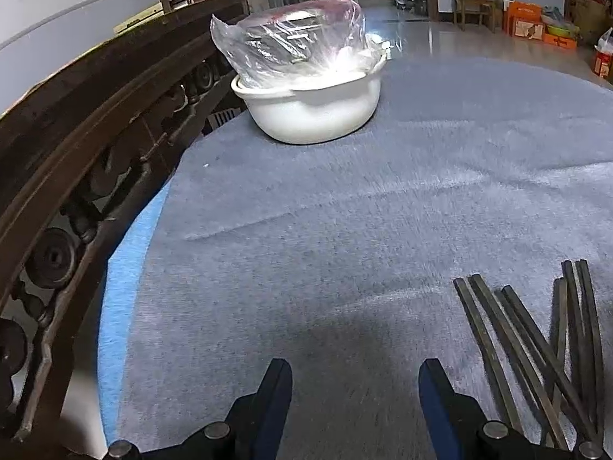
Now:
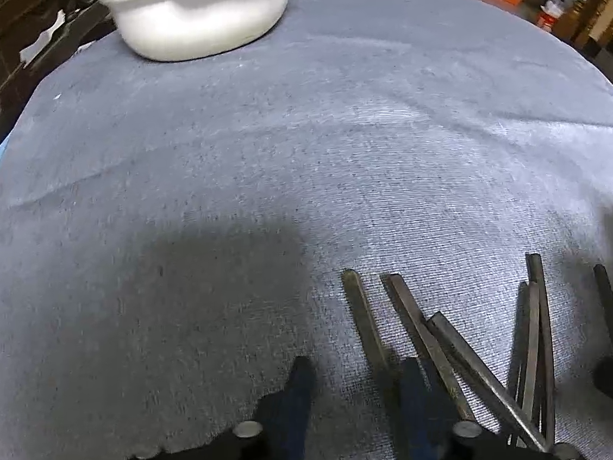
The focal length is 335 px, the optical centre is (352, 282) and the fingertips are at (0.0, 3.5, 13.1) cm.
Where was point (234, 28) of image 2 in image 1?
[347, 121]
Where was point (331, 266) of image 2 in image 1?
[432, 274]
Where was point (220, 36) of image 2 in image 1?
[338, 127]
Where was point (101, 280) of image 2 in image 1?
[276, 287]
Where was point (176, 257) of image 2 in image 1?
[332, 271]
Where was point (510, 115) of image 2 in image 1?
[551, 167]
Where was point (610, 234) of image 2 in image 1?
out of view
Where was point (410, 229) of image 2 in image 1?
[480, 251]
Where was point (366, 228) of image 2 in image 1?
[451, 251]
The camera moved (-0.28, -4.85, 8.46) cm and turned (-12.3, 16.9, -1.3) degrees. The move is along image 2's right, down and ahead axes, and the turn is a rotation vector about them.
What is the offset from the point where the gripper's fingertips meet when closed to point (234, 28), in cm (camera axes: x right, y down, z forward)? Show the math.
Same point in image 1: (347, 121)
Lens distortion: too large to triangulate
Depth by eye ≈ 18.8 cm
Right of the camera ≈ -9.0 cm
Down from the camera ≈ -19.3 cm
From the fingertips = (right, down, depth) - fingertips = (-9.0, -19.3, 18.8) - (0.0, 3.5, 13.1) = (-9.0, -22.8, 5.7) cm
Between the fingers? no
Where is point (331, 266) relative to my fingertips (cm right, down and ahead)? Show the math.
Same point in image 1: (432, 274)
Lens distortion: small
Without the rotation = (432, 274) rotated by (12.3, -16.9, 1.3) degrees = (333, 202)
Disparity in y = 202 - 266 = -64 px
Pixels from centre = 202 - 282 = -80 px
Depth = (focal length * move down - pixels from centre * move ahead) / disparity = (335 * (-4.85) - (-80) * 8.46) / (-64) = (-1624.75 - (-676.8)) / (-64) = -947.95 / (-64) = 14.8 cm
Right of the camera = (x - centre x) * depth / focal length = (331 - 352) * 14.8 / 335 = -0.9 cm
Down from the camera = (y - centre y) * depth / focal length = (266 - 282) * 14.8 / 335 = -0.7 cm
From the fingertips = (right, down, depth) - fingertips = (-0.9, -0.7, 14.8) - (0.0, 3.5, 13.1) = (-0.9, -4.2, 1.7) cm
Between the fingers? no
